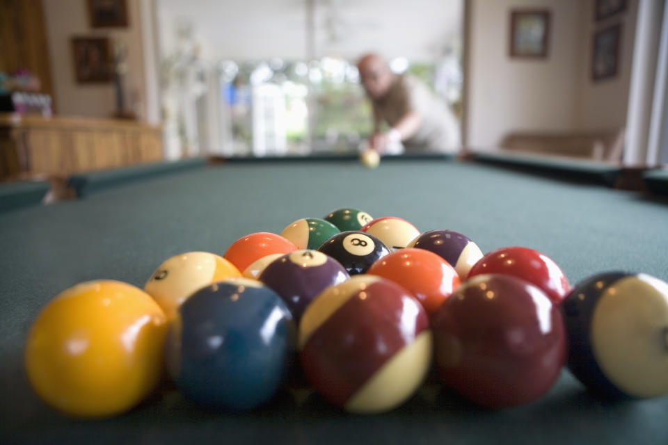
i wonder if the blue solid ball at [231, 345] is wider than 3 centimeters Yes
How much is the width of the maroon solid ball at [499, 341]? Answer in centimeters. 6.2
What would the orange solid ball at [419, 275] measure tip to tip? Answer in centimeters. 4.8
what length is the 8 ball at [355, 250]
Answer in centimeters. 4.8
